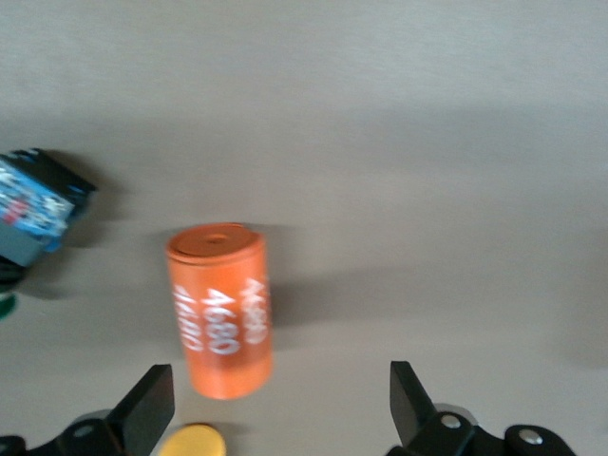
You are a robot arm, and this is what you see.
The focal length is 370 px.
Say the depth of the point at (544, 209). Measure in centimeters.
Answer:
22.0 centimeters
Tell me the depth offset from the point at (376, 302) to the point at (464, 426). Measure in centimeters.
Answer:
-12.4 centimeters
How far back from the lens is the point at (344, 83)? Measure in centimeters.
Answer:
17.8 centimeters
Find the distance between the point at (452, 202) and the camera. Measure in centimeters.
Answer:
20.9 centimeters
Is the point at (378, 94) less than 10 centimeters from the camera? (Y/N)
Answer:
N
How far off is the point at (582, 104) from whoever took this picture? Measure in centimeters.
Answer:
19.9 centimeters
